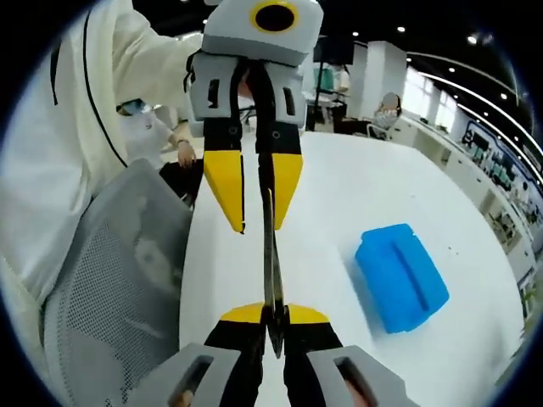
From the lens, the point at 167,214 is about 0.28 metres away.
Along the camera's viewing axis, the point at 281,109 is 0.10 metres out.
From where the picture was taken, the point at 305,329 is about 0.07 metres away.
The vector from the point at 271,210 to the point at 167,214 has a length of 0.27 metres.
